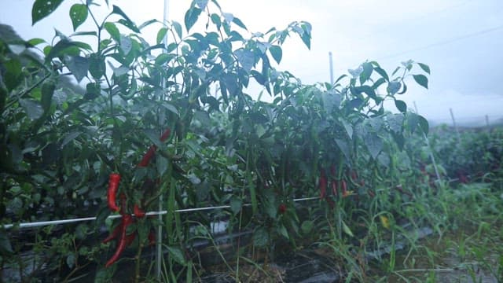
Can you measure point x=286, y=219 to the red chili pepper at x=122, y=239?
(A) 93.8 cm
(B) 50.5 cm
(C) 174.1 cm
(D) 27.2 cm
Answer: B
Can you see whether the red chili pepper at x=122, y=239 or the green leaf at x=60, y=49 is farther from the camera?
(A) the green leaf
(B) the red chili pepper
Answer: B
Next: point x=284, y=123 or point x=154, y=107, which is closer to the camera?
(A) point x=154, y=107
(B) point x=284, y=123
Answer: A
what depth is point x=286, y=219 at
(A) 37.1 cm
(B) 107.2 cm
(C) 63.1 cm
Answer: B
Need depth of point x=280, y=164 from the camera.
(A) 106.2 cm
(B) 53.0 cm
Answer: A
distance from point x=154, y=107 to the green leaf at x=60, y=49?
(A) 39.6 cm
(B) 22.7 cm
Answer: B
